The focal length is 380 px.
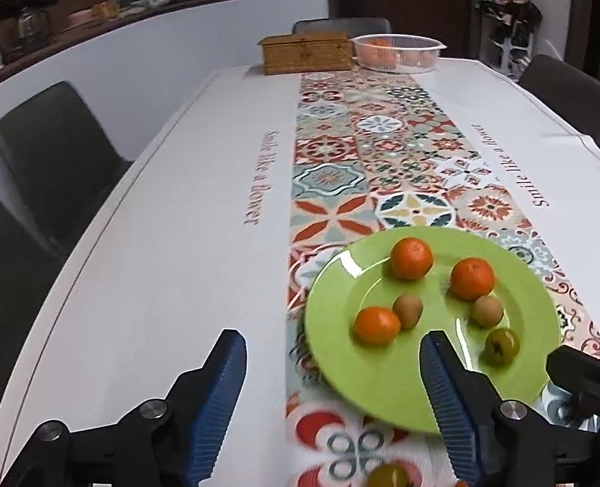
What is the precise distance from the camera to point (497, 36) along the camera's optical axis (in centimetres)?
177.4

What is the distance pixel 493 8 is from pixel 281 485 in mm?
2416

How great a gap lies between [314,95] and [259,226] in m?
0.49

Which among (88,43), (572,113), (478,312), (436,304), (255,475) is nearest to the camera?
(255,475)

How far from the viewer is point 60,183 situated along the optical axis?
87.3cm

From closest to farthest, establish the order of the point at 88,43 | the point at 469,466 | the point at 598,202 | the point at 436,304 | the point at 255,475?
the point at 469,466
the point at 255,475
the point at 436,304
the point at 598,202
the point at 88,43

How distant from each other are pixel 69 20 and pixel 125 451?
6.402 ft

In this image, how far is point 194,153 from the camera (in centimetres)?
63.2

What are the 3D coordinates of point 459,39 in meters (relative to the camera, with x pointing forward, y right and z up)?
(2.112, 1.056, 1.395)

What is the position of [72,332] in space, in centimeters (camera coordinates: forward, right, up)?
(34.1, -24.5, -9.4)

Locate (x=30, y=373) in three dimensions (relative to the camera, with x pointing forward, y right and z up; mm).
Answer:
(299, -283, -133)

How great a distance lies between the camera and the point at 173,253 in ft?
1.39

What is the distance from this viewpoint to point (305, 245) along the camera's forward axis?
41.1 cm

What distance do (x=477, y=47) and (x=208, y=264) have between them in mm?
2396

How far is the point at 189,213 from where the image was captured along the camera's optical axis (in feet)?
1.60

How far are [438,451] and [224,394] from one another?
19.8 cm

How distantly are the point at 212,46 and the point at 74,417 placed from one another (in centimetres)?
196.7

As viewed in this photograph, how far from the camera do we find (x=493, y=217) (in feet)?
1.36

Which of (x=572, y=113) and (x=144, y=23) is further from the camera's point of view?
(x=144, y=23)

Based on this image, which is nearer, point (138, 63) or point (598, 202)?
point (598, 202)

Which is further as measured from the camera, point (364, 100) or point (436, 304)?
point (364, 100)

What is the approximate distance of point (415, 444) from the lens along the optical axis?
23.0 centimetres

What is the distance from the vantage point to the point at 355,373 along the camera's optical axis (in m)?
0.27
